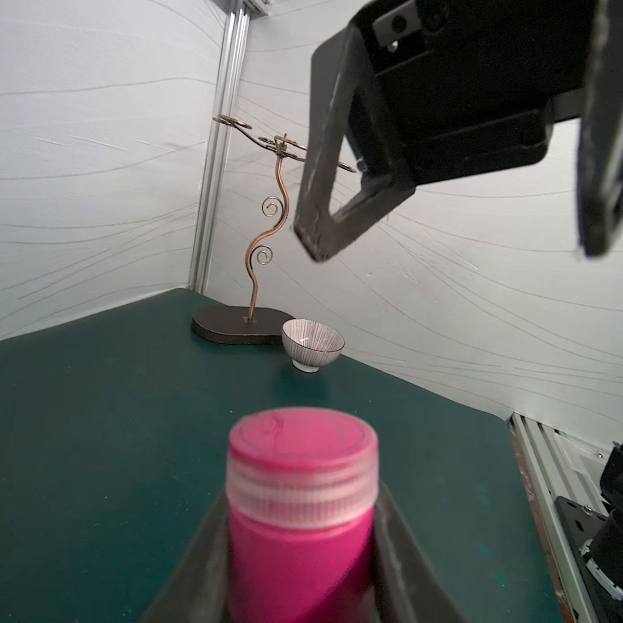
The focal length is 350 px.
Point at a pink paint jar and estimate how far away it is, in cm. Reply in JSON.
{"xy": [303, 455], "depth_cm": 7.1}
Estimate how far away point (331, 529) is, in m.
0.07
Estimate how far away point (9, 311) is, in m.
0.48
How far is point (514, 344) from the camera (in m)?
0.64
